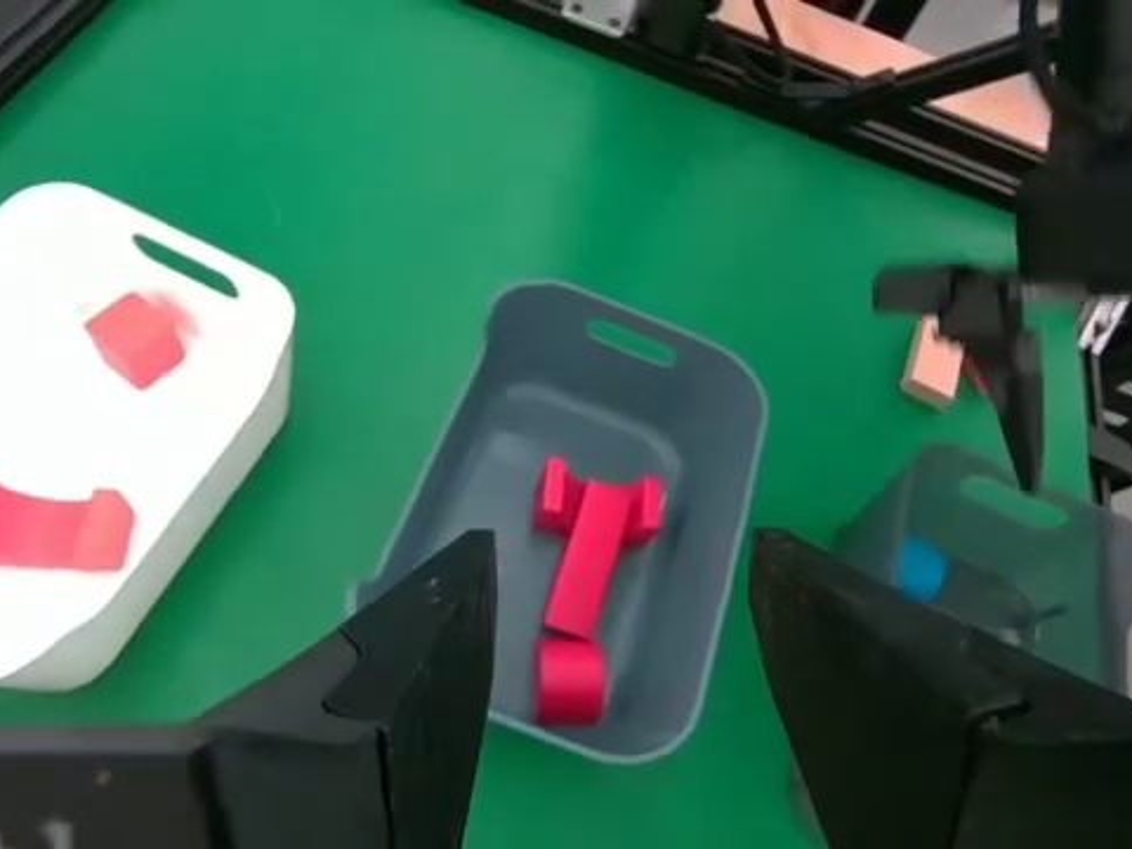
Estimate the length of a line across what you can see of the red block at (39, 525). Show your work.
Actual size ≈ 2.9 cm
Edges: (37, 566), (42, 498)
Size in pixels = √((42 − 37)² + (566 − 498)²) = 68 px
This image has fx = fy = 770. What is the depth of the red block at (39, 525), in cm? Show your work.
Distance = focal length × actual size ÷ size in pixels = 770 × 2.9 ÷ 68 = 32.8 cm
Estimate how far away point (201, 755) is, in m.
0.035
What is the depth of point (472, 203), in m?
0.493
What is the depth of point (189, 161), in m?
0.462
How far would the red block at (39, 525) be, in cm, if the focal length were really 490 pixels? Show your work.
Distance = focal length × actual size ÷ size in pixels = 490 × 2.9 ÷ 68 = 20.9 cm
